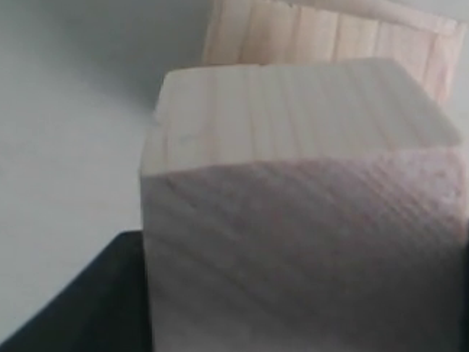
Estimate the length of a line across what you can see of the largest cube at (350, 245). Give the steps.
True size ~ 4.7 cm
Opposite edges: (146, 261), (466, 237)
Size in the image = sqrt((466 - 146)**2 + (261 - 237)**2) = 321 px
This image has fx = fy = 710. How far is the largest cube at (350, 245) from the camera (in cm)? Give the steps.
Depth = focal length * true size / size in the image = 710 * 4.7 / 321 = 10.4 cm
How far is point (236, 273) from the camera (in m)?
0.105
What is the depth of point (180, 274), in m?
0.105
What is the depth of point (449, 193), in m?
0.105
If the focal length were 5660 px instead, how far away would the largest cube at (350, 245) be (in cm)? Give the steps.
Depth = focal length * true size / size in the image = 5660 * 4.7 / 321 = 82.9 cm
